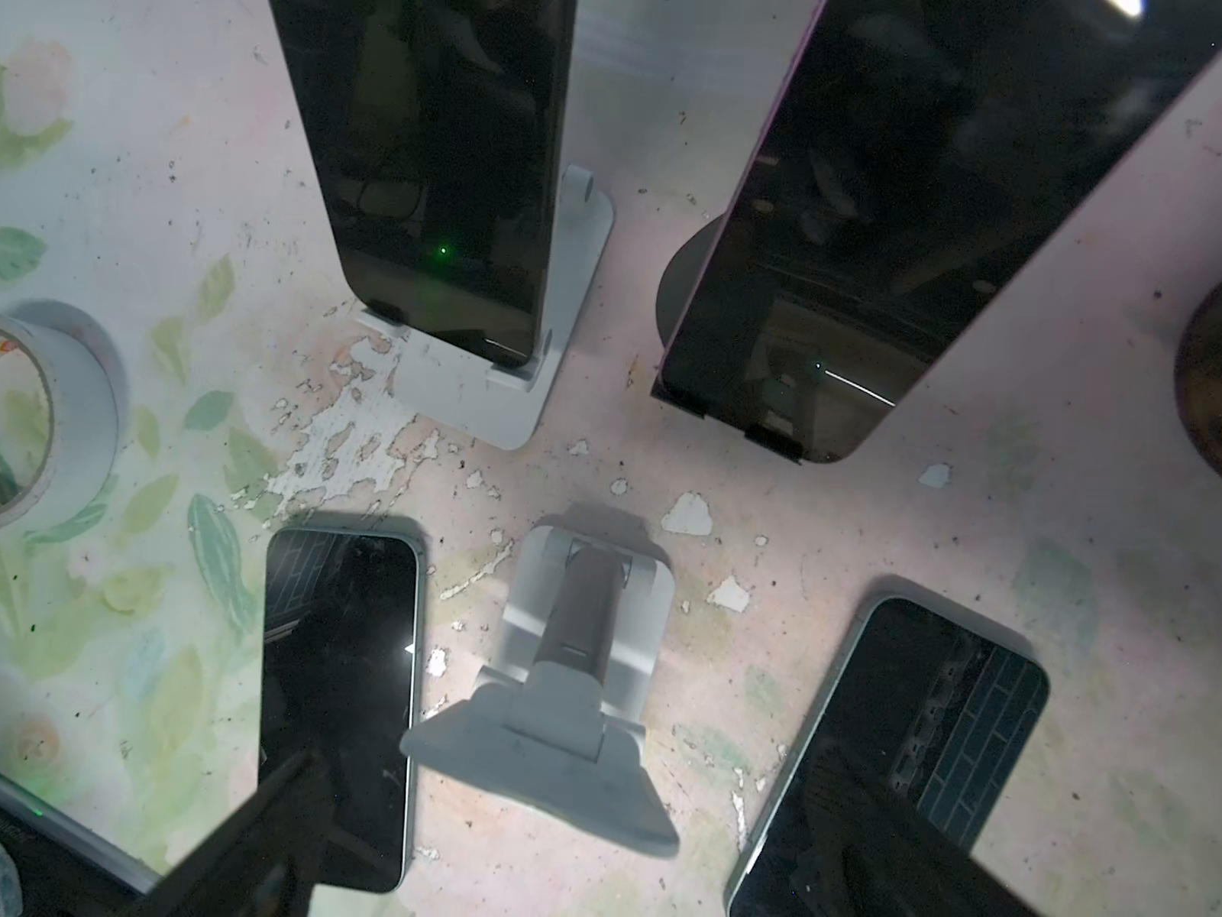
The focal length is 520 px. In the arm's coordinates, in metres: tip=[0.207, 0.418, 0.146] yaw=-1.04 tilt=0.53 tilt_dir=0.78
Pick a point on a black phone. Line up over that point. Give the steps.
Black phone: at (428, 84)
Going straight down, the gripper lands at: (577, 692)
Offset right in the picture ≈ -0.032 m
Offset up in the picture ≈ 0.136 m
Picture right, in the arm's axes = (cos(yaw), sin(yaw)) = (cos(-1.04), sin(-1.04)) = (0.506, -0.862)
Picture up, in the arm's axes = (-sin(yaw), cos(yaw)) = (0.862, 0.506)
Move = offset right × picture right + offset up × picture up = -0.032 × (0.506, -0.862) + 0.136 × (0.862, 0.506) = (0.101, 0.096) m
Goal = tip + move = (0.207, 0.418) + (0.101, 0.096) = (0.308, 0.514) m
Distance to move = √(0.101² + 0.096²) = 0.139 m
Lined up before moving (within 0.02 m)? 0.139 ≥ 0.02, so no
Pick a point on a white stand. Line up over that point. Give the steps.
White stand: at (484, 399)
Going straight down, the gripper lands at: (577, 692)
Offset right in the picture ≈ -0.048 m
Offset up in the picture ≈ 0.088 m
Picture right, in the arm's axes = (cos(yaw), sin(yaw)) = (cos(-1.04), sin(-1.04)) = (0.506, -0.862)
Picture up, in the arm's axes = (-sin(yaw), cos(yaw)) = (0.862, 0.506)
Move = offset right × picture right + offset up × picture up = -0.048 × (0.506, -0.862) + 0.088 × (0.862, 0.506) = (0.052, 0.086) m
Goal = tip + move = (0.207, 0.418) + (0.052, 0.086) = (0.259, 0.504) m
Distance to move = √(0.052² + 0.086²) = 0.100 m
Lined up before moving (within 0.02 m)? 0.100 ≥ 0.02, so no
